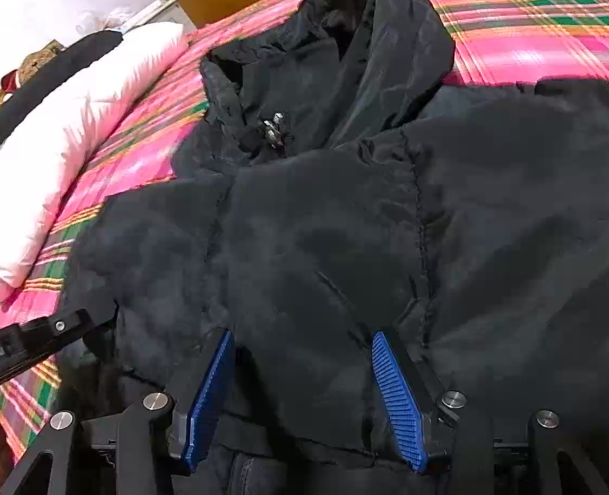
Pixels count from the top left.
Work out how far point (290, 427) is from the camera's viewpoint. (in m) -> 0.130 m
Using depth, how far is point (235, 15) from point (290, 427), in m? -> 1.141 m
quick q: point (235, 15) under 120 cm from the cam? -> yep
